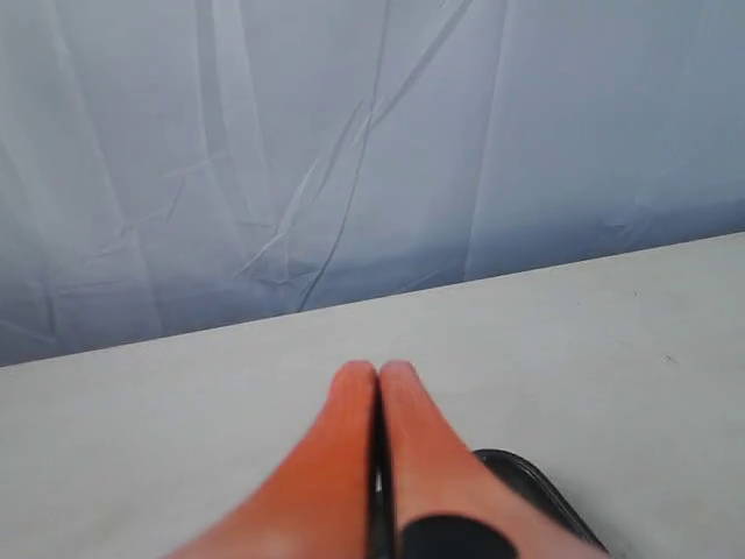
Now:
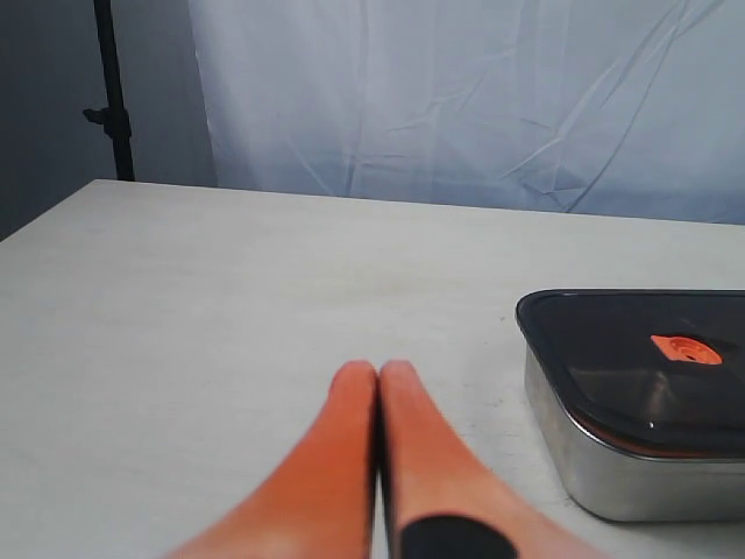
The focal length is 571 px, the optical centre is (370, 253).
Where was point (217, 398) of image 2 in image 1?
out of view
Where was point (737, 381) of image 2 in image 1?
out of view
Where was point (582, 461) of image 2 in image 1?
out of view
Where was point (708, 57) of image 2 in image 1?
[404, 142]
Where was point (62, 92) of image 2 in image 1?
out of view
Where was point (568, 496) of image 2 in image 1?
out of view
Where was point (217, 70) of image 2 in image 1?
out of view
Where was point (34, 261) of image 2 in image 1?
out of view
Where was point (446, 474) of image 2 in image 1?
on the gripper
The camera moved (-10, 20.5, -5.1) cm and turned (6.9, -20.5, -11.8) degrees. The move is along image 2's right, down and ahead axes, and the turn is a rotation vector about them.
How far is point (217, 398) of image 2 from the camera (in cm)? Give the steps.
Match in image 1: out of view, so can't triangulate
Depth by eye ≈ 39.0 cm
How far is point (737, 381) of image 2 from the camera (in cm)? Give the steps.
Match in image 1: out of view, so can't triangulate
Depth by eye ≈ 30.9 cm
